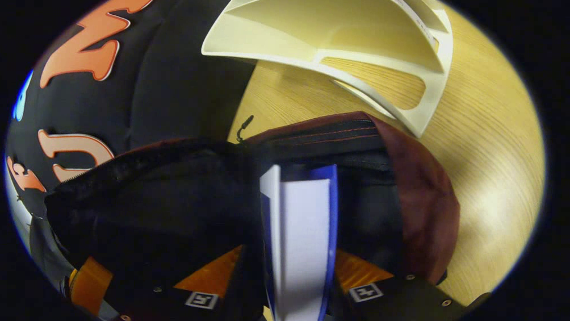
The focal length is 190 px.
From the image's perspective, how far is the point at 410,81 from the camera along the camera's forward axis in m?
0.146

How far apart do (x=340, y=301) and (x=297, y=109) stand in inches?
11.83

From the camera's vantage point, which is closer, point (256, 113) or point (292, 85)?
point (292, 85)

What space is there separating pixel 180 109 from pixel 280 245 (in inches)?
19.13

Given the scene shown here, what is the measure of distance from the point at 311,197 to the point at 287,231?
1.9 cm

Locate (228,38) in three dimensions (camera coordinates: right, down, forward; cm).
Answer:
(-7.2, -19.0, 18.8)

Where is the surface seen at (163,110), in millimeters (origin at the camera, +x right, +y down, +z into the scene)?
(-311, -155, 386)

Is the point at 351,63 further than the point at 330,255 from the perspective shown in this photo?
Yes

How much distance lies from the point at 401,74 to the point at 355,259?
210 mm

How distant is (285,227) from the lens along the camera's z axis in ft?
0.236

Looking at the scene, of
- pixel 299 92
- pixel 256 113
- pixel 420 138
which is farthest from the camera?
pixel 256 113

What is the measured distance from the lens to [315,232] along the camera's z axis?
0.075 metres

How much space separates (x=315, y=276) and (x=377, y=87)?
217mm

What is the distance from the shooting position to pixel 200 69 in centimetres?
37.0

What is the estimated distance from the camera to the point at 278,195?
0.072 meters

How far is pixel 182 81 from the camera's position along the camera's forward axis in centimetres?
36.5

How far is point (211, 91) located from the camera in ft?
1.434

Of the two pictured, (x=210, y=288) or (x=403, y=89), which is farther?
(x=403, y=89)

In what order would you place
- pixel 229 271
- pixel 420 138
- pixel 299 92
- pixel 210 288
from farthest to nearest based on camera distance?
pixel 299 92 > pixel 420 138 > pixel 229 271 > pixel 210 288

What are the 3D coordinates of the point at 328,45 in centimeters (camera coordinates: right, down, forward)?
(7.5, -21.3, 23.6)

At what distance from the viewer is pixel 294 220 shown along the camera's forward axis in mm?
73

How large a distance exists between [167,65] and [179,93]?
0.098 meters

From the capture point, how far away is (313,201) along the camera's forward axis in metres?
0.076
